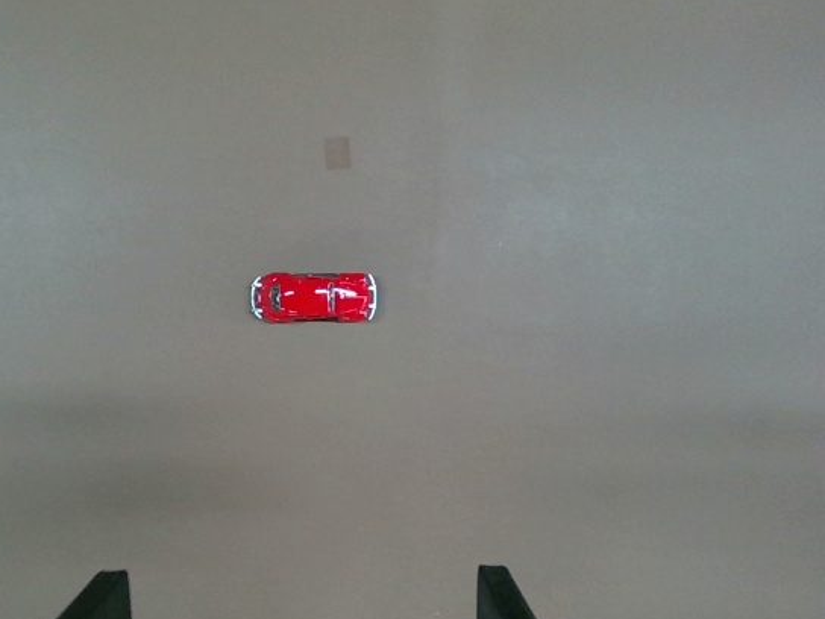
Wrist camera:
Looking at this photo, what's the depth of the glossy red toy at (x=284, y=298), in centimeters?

54.1 centimeters

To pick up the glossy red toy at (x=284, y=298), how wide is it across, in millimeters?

43 millimeters

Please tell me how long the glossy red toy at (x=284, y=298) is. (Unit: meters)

0.119 meters

